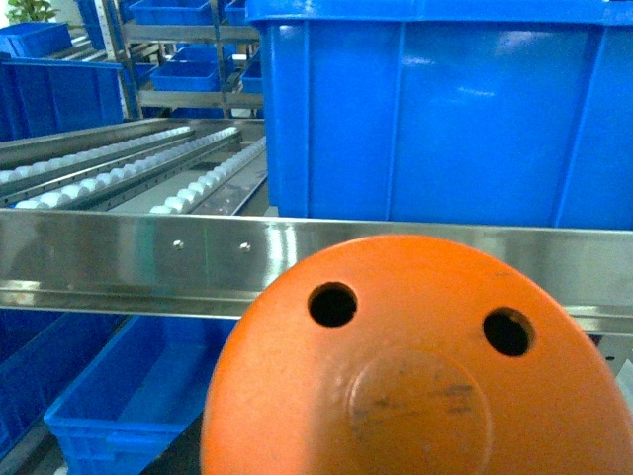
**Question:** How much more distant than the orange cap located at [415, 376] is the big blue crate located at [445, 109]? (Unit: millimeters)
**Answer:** ~219mm

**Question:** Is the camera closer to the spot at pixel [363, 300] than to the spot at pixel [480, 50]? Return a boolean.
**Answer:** true

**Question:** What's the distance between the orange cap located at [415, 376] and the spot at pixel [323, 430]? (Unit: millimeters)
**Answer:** ~18mm

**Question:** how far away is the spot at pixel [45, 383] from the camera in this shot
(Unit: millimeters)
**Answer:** ~811mm

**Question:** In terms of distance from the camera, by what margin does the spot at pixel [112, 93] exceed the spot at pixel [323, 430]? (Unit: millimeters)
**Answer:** ~1024mm

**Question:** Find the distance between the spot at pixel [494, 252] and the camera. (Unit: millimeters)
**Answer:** ~321mm

